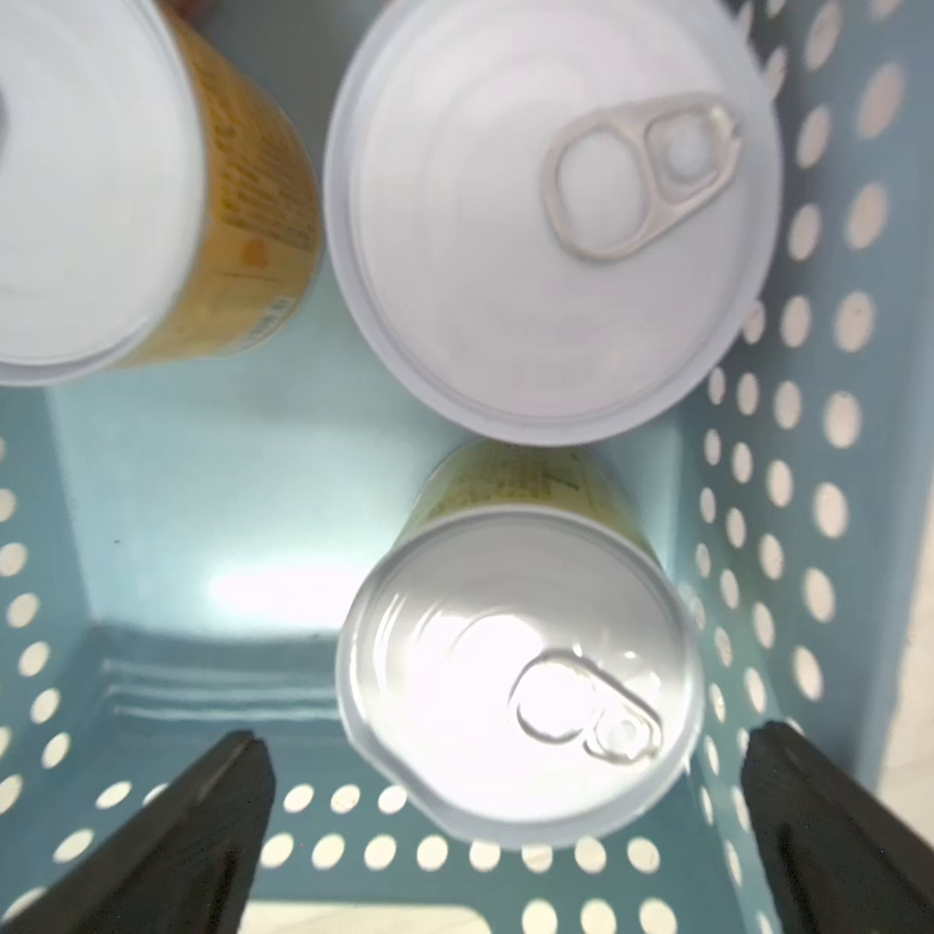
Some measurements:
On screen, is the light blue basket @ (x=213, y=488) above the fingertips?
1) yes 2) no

1

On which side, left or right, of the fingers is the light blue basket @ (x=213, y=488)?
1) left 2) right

1

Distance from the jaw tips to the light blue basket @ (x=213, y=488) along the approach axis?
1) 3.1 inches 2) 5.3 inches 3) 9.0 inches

1

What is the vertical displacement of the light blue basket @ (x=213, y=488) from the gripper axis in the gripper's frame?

0.2 inches up

